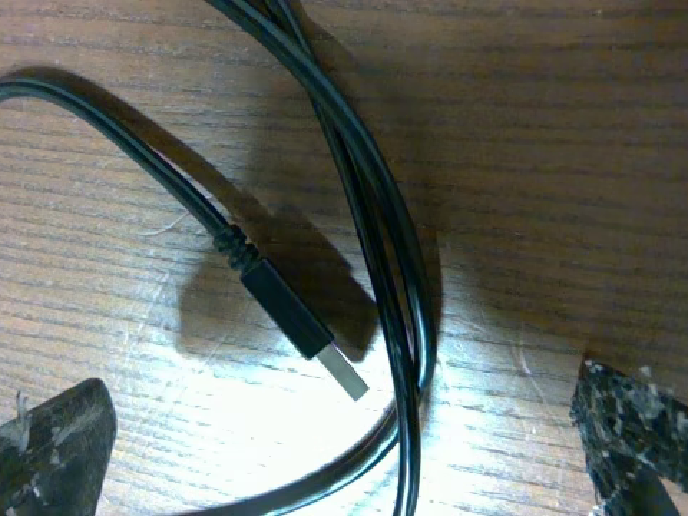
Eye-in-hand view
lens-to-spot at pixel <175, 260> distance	11 cm
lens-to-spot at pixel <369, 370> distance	10 cm
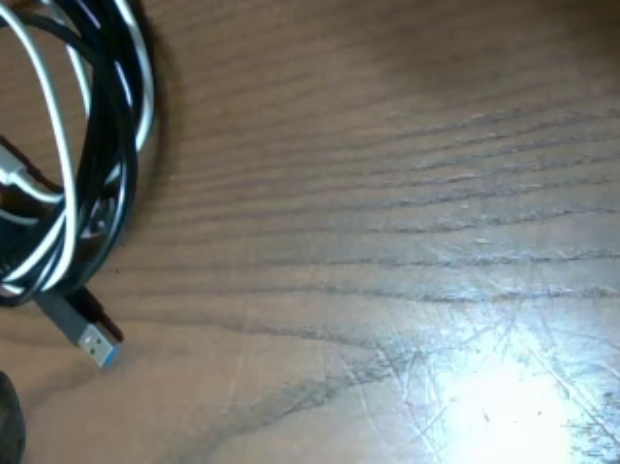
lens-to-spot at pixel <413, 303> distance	18 cm
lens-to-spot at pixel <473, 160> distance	16 cm
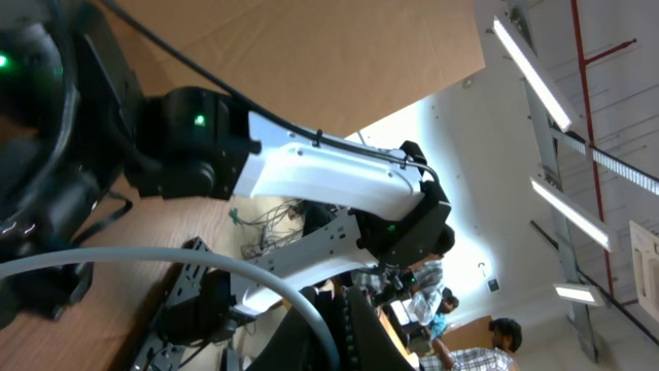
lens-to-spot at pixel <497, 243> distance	478 cm
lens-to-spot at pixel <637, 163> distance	318 cm
